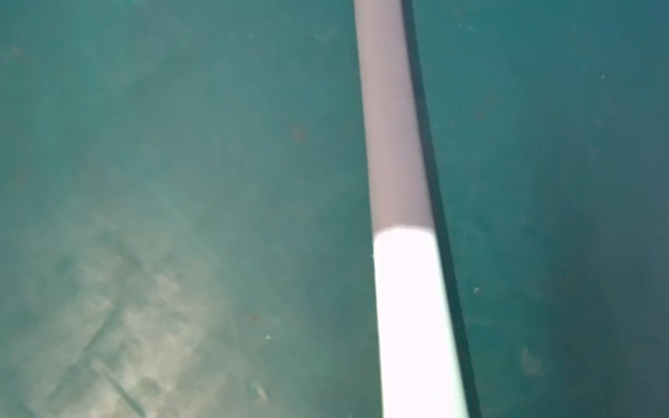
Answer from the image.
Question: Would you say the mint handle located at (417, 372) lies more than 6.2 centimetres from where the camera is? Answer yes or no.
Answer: Yes.

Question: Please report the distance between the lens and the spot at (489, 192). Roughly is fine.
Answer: 11 centimetres.

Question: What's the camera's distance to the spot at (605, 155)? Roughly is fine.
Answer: 11 centimetres.

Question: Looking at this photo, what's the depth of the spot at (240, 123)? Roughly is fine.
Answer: 12 centimetres.

